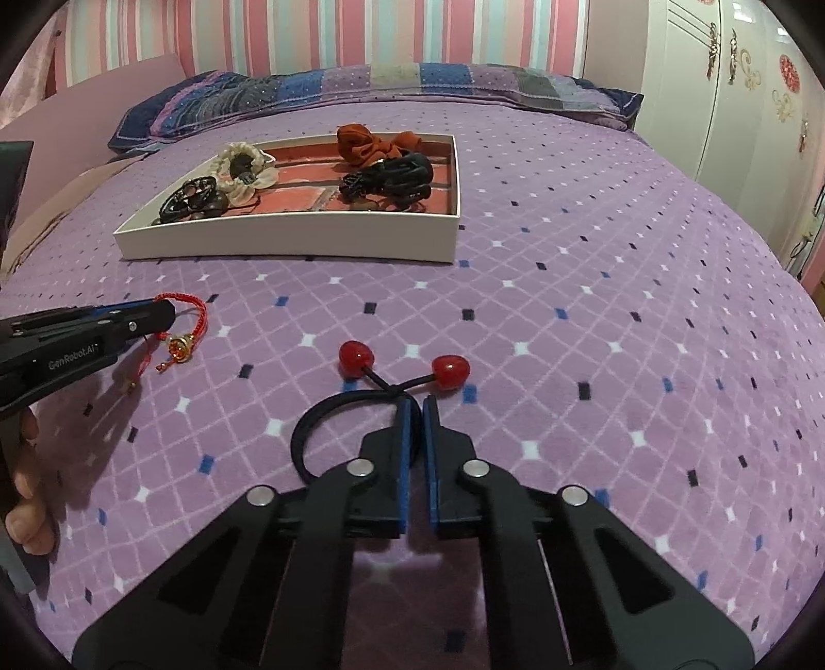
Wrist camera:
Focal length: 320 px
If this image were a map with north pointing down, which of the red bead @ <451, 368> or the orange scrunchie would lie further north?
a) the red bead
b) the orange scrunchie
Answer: a
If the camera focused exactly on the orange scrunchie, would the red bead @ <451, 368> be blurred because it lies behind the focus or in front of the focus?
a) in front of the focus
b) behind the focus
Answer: a
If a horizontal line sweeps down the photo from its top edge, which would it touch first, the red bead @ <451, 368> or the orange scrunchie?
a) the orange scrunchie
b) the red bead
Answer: a
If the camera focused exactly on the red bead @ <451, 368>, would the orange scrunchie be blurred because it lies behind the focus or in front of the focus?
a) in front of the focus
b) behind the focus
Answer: b
